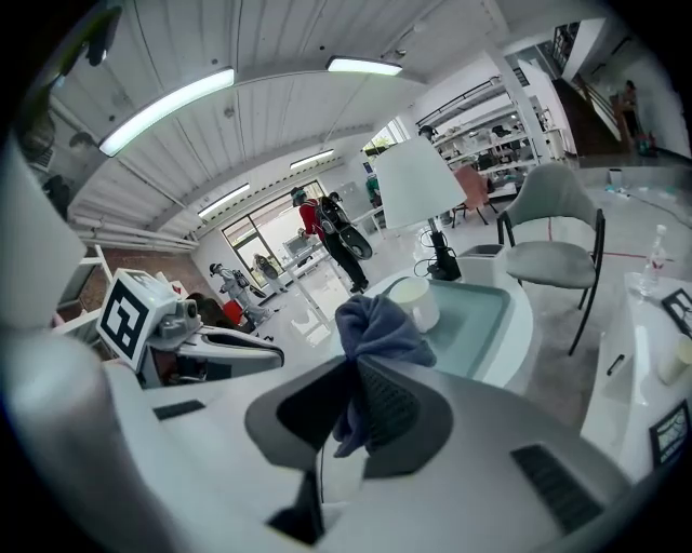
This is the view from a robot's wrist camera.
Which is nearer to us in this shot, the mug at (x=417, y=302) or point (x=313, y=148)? mug at (x=417, y=302)
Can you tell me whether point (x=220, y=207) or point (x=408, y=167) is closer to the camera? point (x=408, y=167)
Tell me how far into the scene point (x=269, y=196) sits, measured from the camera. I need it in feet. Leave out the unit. 13.1
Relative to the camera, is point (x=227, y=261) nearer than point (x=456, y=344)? no
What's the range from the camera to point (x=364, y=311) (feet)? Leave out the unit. 0.4
